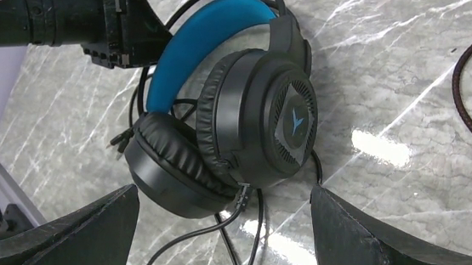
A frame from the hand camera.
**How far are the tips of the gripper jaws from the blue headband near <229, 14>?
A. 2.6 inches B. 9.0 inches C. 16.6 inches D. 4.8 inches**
B

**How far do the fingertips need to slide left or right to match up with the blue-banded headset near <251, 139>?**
Right 0.6 inches

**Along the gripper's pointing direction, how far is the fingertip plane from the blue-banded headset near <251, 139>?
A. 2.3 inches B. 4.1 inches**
A

